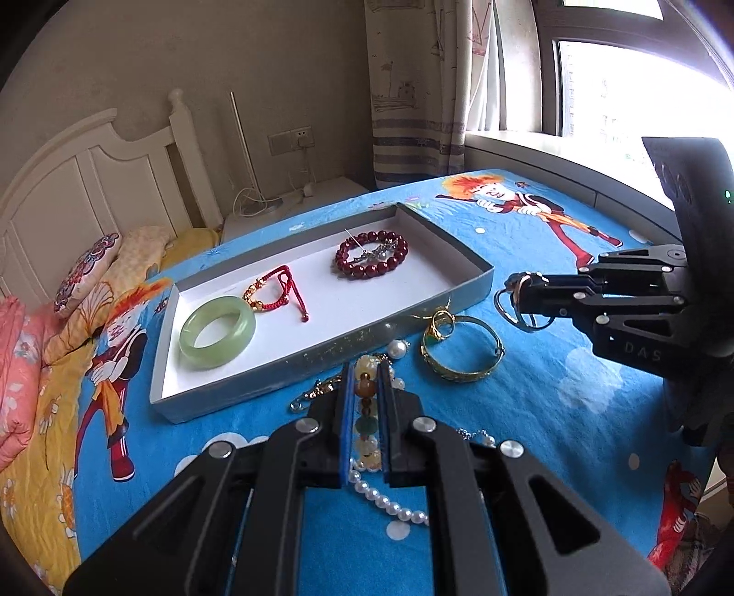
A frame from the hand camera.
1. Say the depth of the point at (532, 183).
I'd estimate 45.8 centimeters.
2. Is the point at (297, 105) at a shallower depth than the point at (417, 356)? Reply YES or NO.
NO
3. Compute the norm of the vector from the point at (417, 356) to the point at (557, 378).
Best guess: 10.8 centimeters.
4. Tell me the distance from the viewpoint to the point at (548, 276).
About 15.7 centimeters from the camera.
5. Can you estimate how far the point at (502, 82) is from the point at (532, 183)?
43.3 centimeters
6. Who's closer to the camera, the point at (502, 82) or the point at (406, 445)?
The point at (406, 445) is nearer.
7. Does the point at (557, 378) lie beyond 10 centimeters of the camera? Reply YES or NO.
YES
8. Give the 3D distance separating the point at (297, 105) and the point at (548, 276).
They're about 108.8 centimeters apart.
